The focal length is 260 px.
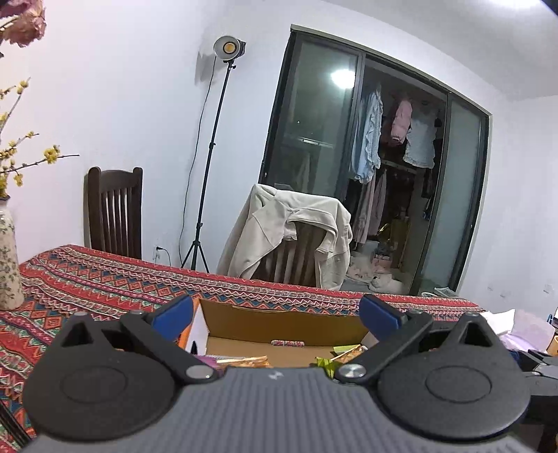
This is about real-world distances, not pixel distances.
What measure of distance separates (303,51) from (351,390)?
2.33m

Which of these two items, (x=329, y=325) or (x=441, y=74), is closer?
(x=329, y=325)

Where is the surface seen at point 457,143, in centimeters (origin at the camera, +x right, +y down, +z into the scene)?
(182.3, -89.8, 207.1)

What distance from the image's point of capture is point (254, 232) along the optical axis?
1.17 m

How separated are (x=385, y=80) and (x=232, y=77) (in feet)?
5.35

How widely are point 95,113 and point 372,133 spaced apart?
250.1cm

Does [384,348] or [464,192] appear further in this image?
[464,192]

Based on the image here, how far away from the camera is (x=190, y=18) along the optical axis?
104.6cm

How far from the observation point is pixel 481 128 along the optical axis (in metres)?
2.04

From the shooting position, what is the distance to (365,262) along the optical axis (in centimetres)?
349.2

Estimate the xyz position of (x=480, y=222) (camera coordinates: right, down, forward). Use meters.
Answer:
(2.182, -0.106, 2.174)

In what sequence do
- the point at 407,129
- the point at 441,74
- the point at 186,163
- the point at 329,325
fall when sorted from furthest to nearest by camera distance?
the point at 407,129
the point at 441,74
the point at 186,163
the point at 329,325

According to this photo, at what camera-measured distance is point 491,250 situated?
7.069 feet

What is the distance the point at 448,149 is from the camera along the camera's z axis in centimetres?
207.0

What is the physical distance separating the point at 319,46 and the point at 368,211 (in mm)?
2050

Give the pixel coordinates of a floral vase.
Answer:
[9,258]

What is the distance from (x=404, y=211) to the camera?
3.79m

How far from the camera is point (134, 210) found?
1.02 metres
